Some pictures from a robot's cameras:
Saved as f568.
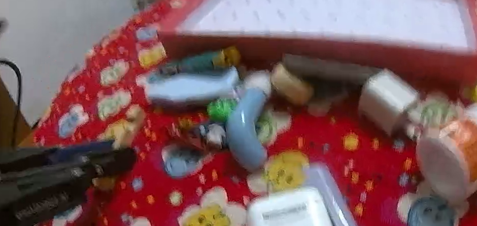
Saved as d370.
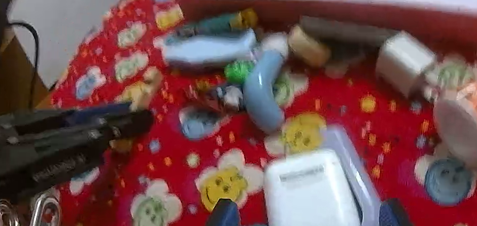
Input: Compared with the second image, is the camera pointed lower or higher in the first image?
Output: Higher
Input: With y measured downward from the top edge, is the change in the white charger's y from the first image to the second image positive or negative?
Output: Negative
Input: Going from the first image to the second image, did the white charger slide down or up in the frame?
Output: Up
